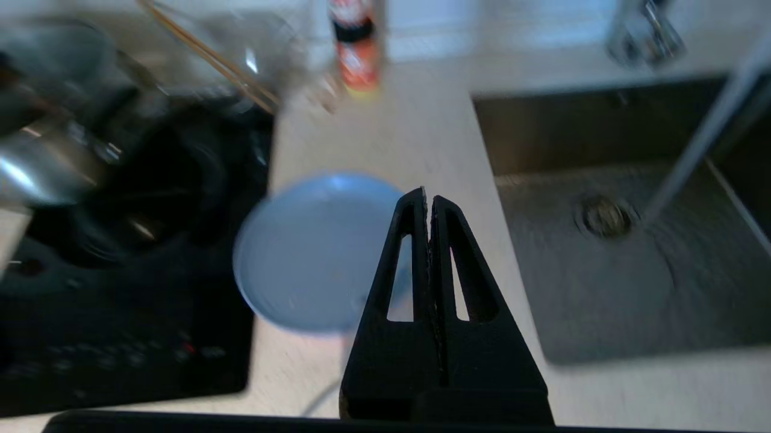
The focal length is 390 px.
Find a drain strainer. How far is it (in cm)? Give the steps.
Location: (606, 217)
Endpoints: (577, 209), (632, 225)
Span in pixels = sqrt((632 - 577)^2 + (225 - 209)^2) = 57 px
True span ≈ 9.6 cm
Distance = focal length * true span / span in pixels = 390 * 9.6 / 57 = 65.7 cm
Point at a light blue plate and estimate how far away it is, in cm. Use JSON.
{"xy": [314, 230], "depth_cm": 45.4}
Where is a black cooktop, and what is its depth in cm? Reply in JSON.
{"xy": [127, 316], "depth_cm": 42.3}
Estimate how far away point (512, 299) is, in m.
0.407
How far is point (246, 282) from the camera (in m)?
0.407
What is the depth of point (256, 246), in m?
0.440
